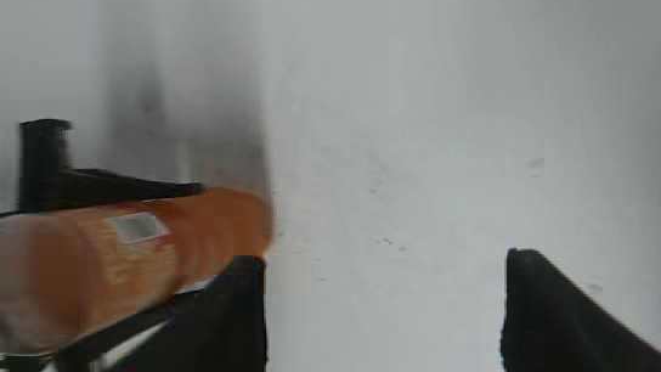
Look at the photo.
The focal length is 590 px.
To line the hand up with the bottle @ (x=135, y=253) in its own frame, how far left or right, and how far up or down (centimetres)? To center the bottle @ (x=135, y=253) on the tool axis, the gripper moves 11.9 centimetres to the left and 8.2 centimetres down.
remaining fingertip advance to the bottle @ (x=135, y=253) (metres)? Only counting the approach direction, the bottle @ (x=135, y=253) is forward of the fingertip plane by 0.152 metres.
